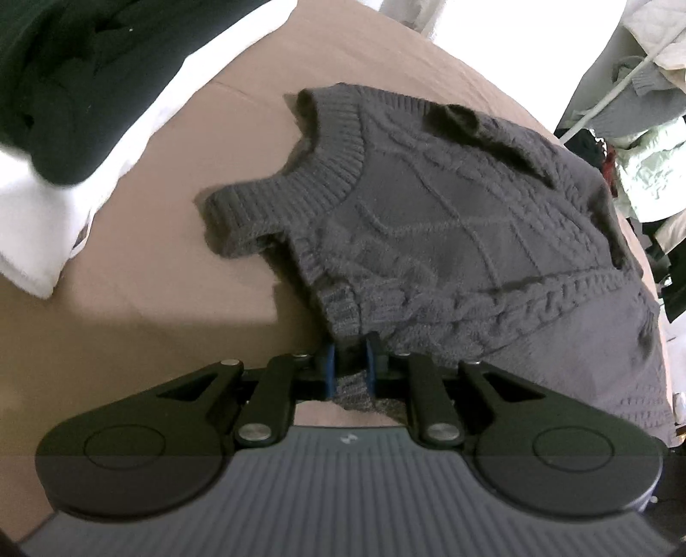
Q: Is the camera closer to the surface at [480, 267] than to the surface at [404, 441]?
A: no
Q: Which is the closer of the two, the surface at [405, 96] or the surface at [509, 308]?
A: the surface at [509, 308]
Q: As seen in the photo, which lies farther from the camera: the grey knitted sweater near [450, 223] or the surface at [305, 304]?
A: the grey knitted sweater near [450, 223]
Q: Find which of the surface at [540, 86] and the surface at [282, 438] lies farther from the camera.
A: the surface at [540, 86]
